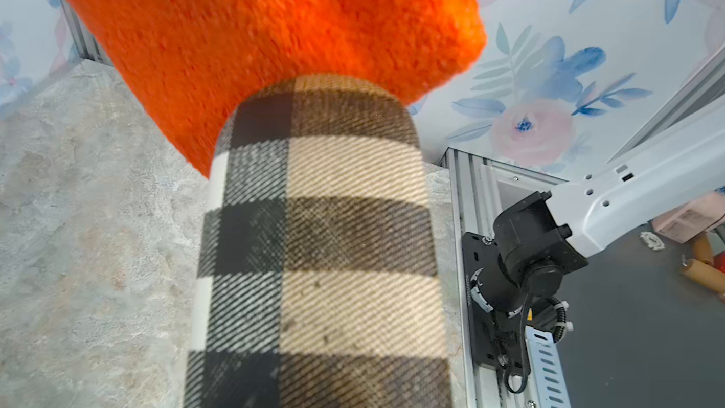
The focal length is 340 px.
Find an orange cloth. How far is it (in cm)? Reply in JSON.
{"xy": [257, 18], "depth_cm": 8.6}
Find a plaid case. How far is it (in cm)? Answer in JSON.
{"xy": [320, 295], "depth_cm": 7.1}
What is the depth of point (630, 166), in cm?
31.7
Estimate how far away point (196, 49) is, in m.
0.096
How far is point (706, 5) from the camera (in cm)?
45.7
